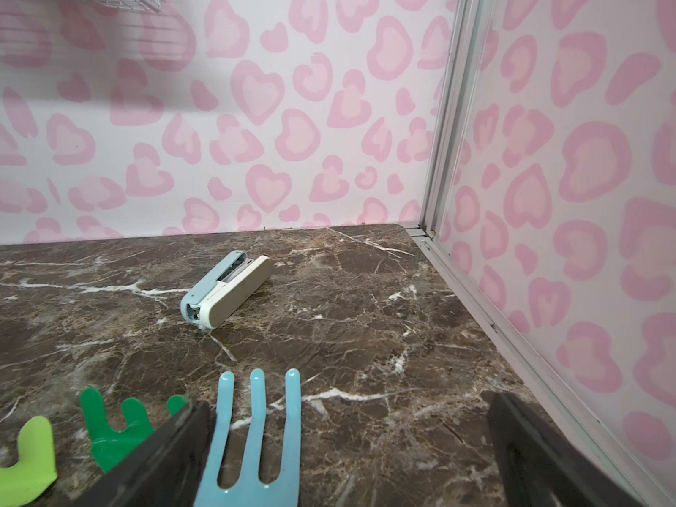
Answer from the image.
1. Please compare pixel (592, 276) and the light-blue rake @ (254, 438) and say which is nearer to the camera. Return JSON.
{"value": "light-blue rake @ (254, 438)"}
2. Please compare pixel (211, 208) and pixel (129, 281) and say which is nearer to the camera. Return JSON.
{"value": "pixel (129, 281)"}
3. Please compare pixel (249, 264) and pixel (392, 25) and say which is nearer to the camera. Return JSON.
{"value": "pixel (249, 264)"}
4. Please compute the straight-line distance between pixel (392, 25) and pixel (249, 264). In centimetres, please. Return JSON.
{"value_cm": 37.1}
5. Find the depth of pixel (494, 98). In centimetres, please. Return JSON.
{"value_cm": 39.0}
